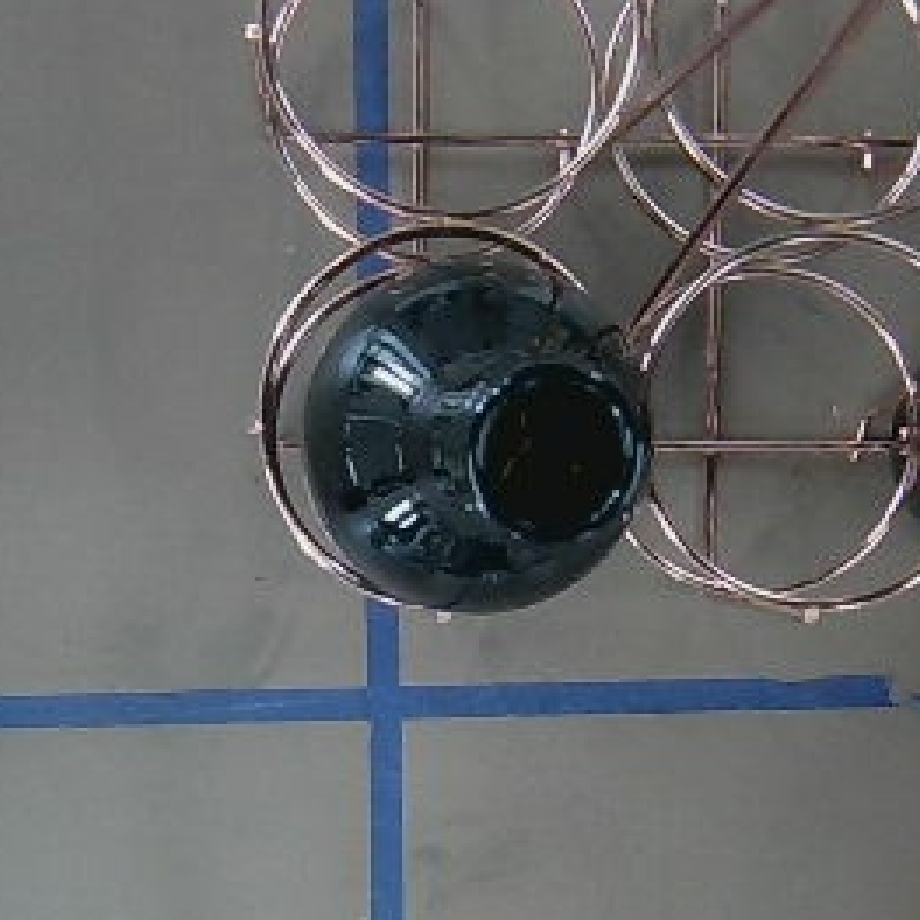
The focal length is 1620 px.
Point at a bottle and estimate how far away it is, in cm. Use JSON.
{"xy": [473, 418], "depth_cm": 22.9}
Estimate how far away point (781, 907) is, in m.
0.492
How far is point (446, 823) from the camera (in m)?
0.487
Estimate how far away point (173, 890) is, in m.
0.488
